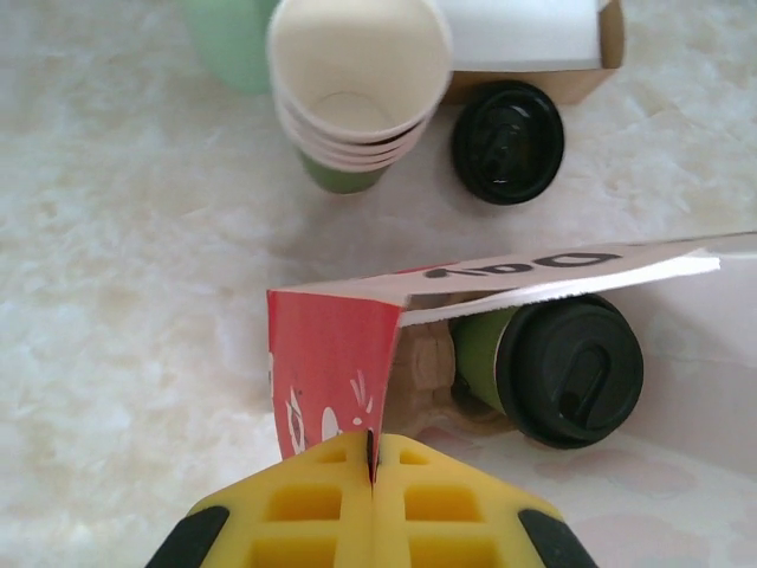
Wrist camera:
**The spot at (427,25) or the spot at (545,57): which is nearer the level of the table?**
The spot at (545,57).

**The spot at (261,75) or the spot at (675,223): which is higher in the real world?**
The spot at (261,75).

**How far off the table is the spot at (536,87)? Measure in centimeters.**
About 4.5 centimeters.

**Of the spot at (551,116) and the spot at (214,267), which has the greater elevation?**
The spot at (551,116).

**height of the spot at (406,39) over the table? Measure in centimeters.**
About 14.1 centimeters.

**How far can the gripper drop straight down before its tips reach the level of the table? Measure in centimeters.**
About 27.2 centimeters.

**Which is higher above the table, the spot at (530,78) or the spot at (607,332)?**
The spot at (607,332).

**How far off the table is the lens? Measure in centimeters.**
About 36.8 centimeters.

